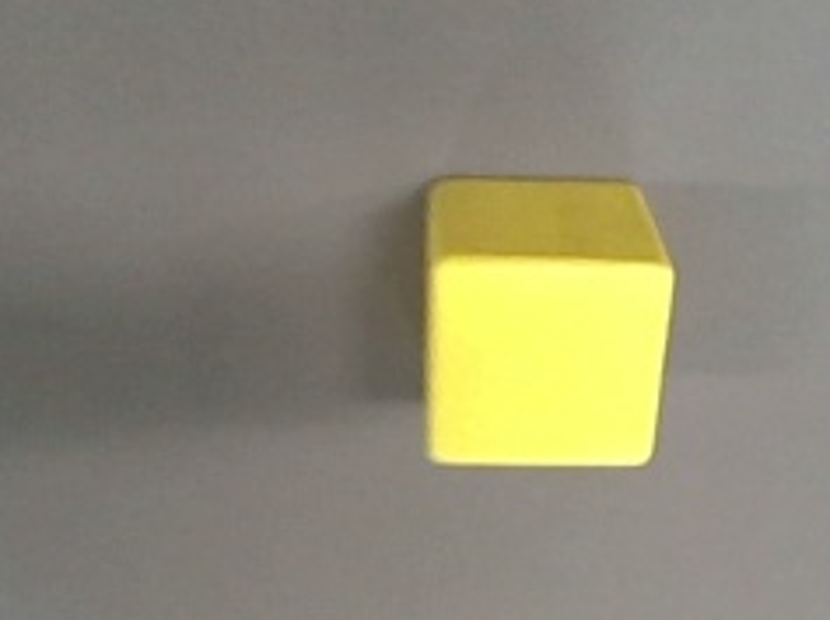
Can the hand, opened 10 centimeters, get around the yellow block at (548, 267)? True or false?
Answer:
true
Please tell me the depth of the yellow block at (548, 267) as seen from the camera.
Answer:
Its depth is about 26.3 centimeters.
